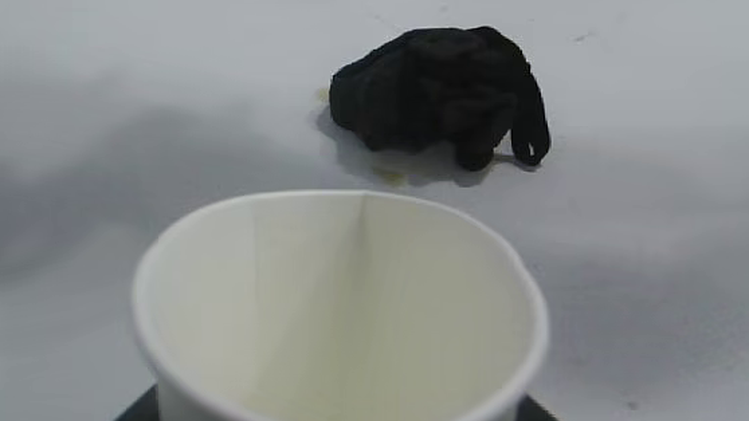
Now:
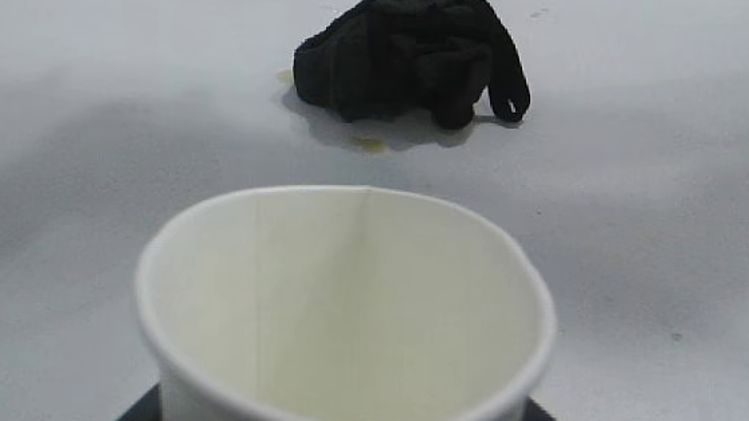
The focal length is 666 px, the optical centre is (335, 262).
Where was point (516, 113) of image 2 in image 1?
[534, 156]
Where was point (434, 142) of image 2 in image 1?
[451, 181]
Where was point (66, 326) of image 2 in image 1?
[100, 337]
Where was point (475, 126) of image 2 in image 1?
[494, 166]
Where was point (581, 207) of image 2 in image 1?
[579, 262]
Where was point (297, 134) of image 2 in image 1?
[324, 159]
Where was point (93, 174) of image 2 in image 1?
[135, 186]
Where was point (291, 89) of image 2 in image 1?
[326, 110]
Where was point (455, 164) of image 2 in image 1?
[468, 205]
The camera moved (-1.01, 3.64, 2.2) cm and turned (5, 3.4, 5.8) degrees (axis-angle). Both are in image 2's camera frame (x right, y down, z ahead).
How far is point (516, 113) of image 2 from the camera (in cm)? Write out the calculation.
In image 1: (534, 156)
Lens distortion: small
Without the rotation = (534, 156) rotated by (-5, -3.4, -5.8) degrees = (481, 199)
Shift in y = 199 - 113 = 86 px
Pixels from centre = 199 - 262 = -63 px
Depth = (focal length × move down - pixels from centre × move ahead) / shift = (666 × 3.64 - (-63) × 2.2) / 86 = (2424.24 - (-138.6)) / 86 = 2562.84 / 86 = 29.8 cm
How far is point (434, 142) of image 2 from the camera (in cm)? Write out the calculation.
In image 1: (451, 181)
Lens distortion: small
Without the rotation = (451, 181) rotated by (-5, -3.4, -5.8) degrees = (404, 231)
Shift in y = 231 - 142 = 89 px
Pixels from centre = 231 - 262 = -31 px
Depth = (focal length × move down - pixels from centre × move ahead) / shift = (666 × 3.64 - (-31) × 2.2) / 89 = (2424.24 - (-68.2)) / 89 = 2492.44 / 89 = 28.0 cm
